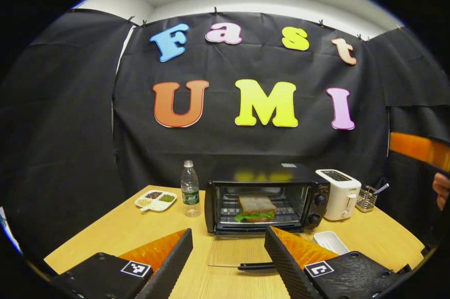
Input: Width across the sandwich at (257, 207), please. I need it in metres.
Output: 0.104 m
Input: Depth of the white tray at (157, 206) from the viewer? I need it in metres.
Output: 0.543 m
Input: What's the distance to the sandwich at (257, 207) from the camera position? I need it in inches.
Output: 17.7 in
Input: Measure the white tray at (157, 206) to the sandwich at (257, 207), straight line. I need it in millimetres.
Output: 364 mm
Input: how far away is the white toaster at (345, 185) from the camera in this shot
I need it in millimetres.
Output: 425 mm
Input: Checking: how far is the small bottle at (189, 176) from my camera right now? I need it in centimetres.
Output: 51.4 cm
